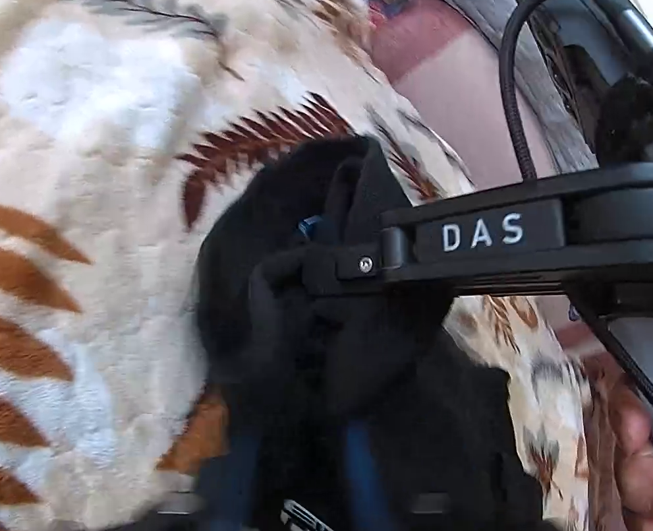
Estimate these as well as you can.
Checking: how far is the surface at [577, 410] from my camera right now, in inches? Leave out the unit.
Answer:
28.5
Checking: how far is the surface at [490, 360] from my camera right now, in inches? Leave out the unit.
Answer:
15.1
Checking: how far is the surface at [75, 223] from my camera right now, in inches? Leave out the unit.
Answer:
4.4
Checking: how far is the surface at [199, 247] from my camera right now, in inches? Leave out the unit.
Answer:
6.2
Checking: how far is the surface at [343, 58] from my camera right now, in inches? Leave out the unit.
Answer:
17.1
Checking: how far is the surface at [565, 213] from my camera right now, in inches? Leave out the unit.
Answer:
2.6
